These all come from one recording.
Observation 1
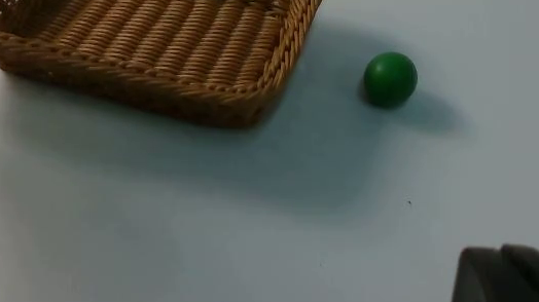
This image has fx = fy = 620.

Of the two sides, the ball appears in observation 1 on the right.
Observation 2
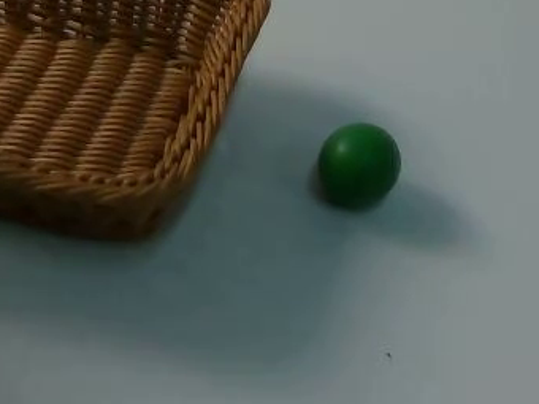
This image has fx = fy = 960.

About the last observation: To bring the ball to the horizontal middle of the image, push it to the left.
